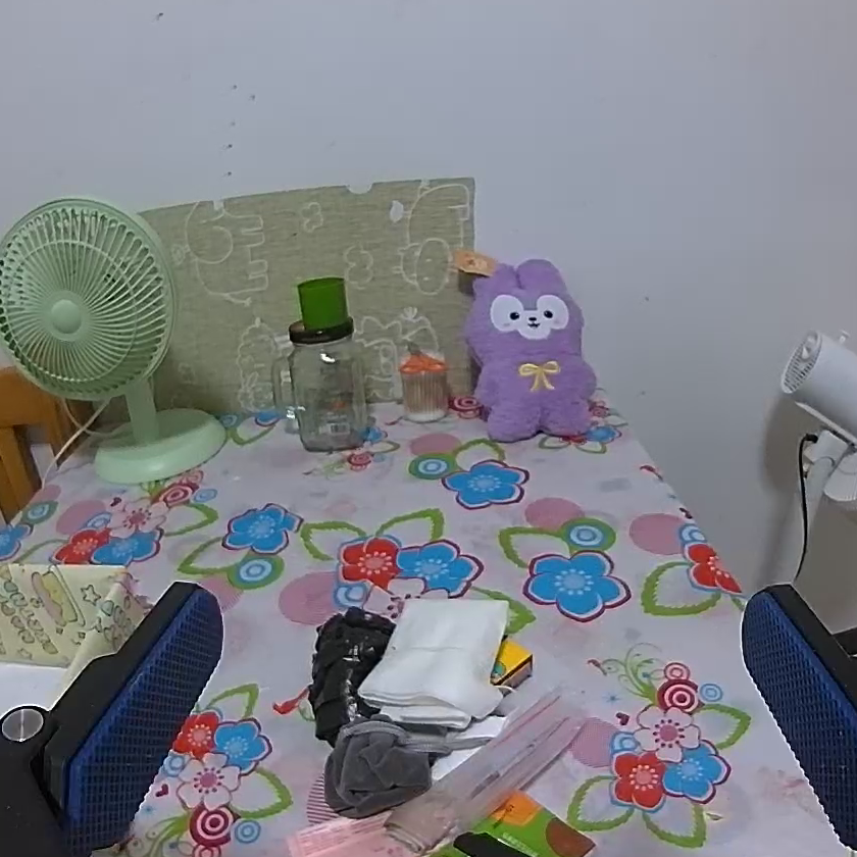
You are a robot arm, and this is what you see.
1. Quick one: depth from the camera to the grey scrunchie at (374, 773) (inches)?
From the lens, the grey scrunchie at (374, 773) is about 10.9 in away.
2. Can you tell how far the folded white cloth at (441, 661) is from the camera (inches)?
The folded white cloth at (441, 661) lies at roughly 13.0 in from the camera.
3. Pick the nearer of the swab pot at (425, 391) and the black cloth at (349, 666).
Of the swab pot at (425, 391) and the black cloth at (349, 666), the one in front from the camera's view is the black cloth.
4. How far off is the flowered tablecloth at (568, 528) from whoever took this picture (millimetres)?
Seen from the camera, the flowered tablecloth at (568, 528) lies at a depth of 537 mm.
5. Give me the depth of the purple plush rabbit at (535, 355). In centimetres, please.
Measured from the camera, the purple plush rabbit at (535, 355) is 69.6 cm away.
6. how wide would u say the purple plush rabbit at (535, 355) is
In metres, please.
Width-wise, the purple plush rabbit at (535, 355) comes in at 0.125 m.
